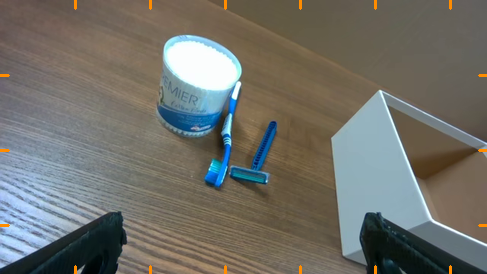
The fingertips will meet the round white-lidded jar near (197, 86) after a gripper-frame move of 0.044 meters to the left, 0.013 meters up and 0.158 meters forward.
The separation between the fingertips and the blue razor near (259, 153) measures 0.208 meters.
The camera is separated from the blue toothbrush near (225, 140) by 0.286 meters.
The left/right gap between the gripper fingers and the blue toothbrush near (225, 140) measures 0.022 meters to the left.
